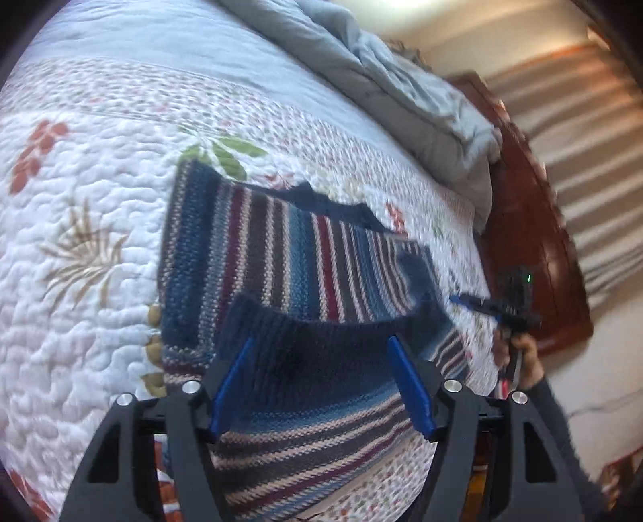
In the real scene, the spot at (455,229) and the spot at (270,340) are separated by 32in, point to point.
The distance of the spot at (184,146) from the spot at (357,279) is about 10in.
The segment joining the spot at (224,290) and the spot at (314,414) has a length of 5in.
The spot at (357,279) is at a depth of 12in.
